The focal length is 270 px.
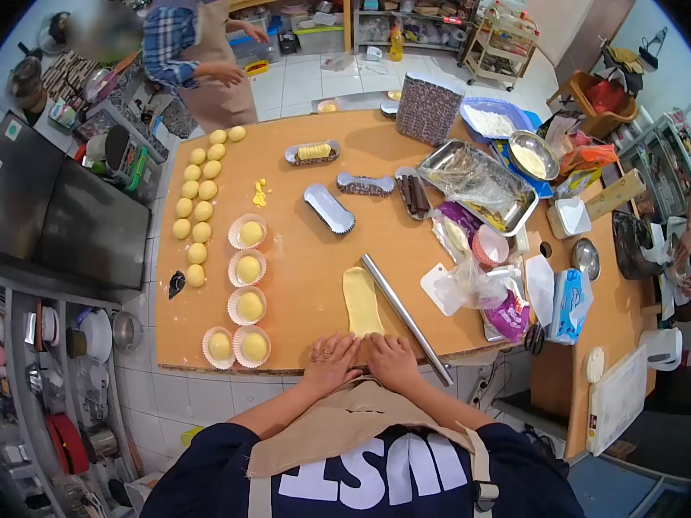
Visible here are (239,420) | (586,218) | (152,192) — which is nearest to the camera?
(239,420)

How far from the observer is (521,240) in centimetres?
55.4

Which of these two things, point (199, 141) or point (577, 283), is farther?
point (199, 141)

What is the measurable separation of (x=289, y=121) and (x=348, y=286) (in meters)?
0.528

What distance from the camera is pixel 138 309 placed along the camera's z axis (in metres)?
1.261

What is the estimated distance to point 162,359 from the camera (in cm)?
55.1

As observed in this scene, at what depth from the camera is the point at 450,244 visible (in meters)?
0.608

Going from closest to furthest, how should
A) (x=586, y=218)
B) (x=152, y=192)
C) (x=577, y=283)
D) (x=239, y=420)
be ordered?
(x=239, y=420), (x=577, y=283), (x=586, y=218), (x=152, y=192)

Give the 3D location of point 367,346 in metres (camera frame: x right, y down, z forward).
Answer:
(0.047, 0.185, 0.541)

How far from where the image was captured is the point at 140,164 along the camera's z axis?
4.178 ft

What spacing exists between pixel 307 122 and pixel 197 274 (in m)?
0.539

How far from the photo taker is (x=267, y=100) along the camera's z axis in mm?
1691

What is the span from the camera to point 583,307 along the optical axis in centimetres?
44.6

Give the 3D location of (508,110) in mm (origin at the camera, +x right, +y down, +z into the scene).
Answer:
(550, -510, 670)

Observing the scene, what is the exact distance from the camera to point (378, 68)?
5.722ft

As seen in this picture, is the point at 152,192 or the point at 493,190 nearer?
the point at 493,190

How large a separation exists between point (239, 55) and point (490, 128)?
7.067 ft

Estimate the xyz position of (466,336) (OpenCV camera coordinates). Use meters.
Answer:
(0.280, 0.177, 0.552)

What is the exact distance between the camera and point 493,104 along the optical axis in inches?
26.52

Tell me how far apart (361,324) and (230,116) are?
947 mm

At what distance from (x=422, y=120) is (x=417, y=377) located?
2.030ft

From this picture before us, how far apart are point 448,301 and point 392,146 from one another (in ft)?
1.432
